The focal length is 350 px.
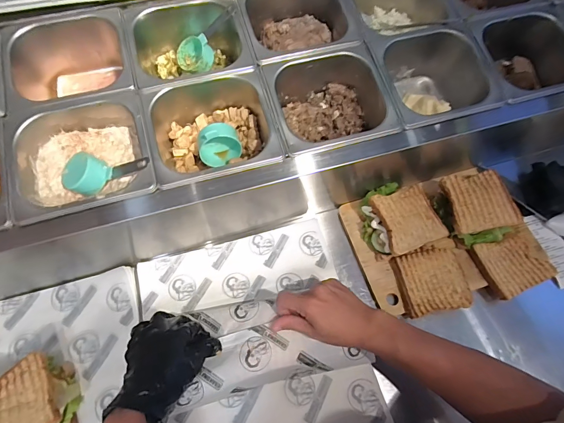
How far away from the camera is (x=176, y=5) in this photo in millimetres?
555

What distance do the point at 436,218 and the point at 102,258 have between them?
21.20 inches

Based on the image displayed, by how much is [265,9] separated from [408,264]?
0.499 metres

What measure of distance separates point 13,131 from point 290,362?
19.07 inches

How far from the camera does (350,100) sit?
0.584 metres

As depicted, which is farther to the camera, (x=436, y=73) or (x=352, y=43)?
(x=436, y=73)

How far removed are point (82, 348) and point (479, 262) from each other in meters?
0.612

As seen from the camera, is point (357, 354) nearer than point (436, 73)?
Yes

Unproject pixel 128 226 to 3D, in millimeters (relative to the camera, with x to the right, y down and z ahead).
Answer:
(-260, 26, 591)

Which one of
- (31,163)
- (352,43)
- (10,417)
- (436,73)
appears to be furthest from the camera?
(436,73)

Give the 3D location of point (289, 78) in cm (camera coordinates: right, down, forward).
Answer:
(1.2, -22.3, 57.9)

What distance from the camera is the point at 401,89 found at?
64.4 centimetres

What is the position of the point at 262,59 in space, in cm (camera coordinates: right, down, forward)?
(-2.8, -23.1, 52.5)

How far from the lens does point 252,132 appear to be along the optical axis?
53.5cm

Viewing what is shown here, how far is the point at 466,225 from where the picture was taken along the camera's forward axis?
1.738ft

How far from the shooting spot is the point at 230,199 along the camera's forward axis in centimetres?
59.4

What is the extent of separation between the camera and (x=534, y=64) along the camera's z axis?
24.52 inches

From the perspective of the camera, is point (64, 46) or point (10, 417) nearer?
point (10, 417)

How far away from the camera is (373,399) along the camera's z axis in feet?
1.549

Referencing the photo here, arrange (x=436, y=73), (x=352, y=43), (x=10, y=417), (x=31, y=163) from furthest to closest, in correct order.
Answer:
(x=436, y=73)
(x=352, y=43)
(x=31, y=163)
(x=10, y=417)

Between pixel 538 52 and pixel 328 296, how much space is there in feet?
1.919

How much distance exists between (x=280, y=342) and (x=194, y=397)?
12.3 centimetres

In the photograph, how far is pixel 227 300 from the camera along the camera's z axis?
0.530 metres
